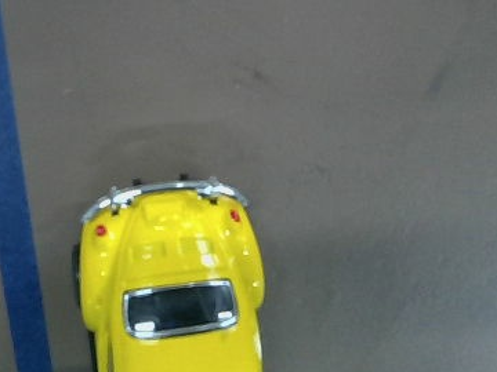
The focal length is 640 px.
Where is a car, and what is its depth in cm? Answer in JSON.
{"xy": [167, 258], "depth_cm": 15.0}
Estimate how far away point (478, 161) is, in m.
0.178
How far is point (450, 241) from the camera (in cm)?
18.7
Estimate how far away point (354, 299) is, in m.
0.190
